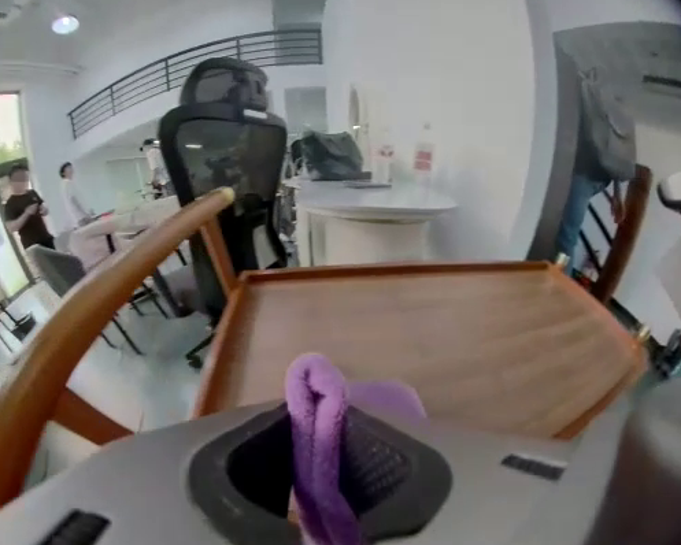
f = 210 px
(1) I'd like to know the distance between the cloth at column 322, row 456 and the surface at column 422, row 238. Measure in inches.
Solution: ~20.4 inches.
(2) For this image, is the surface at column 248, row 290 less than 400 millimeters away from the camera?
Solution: Yes.
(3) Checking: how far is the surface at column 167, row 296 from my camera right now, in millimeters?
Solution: ~568 millimeters.
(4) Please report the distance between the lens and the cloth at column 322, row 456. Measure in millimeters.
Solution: ~74 millimeters.
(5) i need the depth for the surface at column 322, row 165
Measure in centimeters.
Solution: ~85.6 centimeters.
